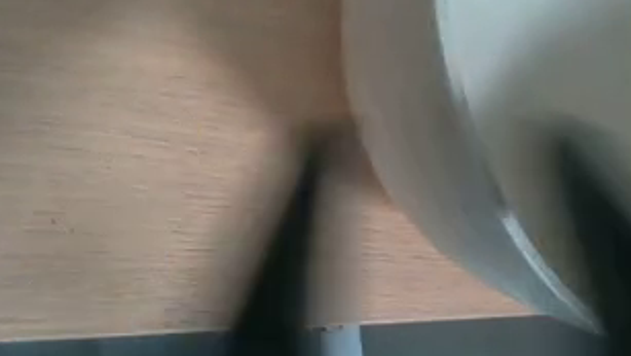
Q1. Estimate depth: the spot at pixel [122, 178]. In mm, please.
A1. about 149 mm

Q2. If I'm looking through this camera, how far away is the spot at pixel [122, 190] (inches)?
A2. about 5.9 in

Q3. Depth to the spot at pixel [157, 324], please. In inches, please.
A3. about 5.9 in

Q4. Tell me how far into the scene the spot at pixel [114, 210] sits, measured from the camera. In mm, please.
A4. about 147 mm

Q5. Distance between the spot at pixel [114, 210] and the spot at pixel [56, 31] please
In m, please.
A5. about 0.039 m

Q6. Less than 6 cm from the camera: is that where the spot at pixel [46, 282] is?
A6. nope

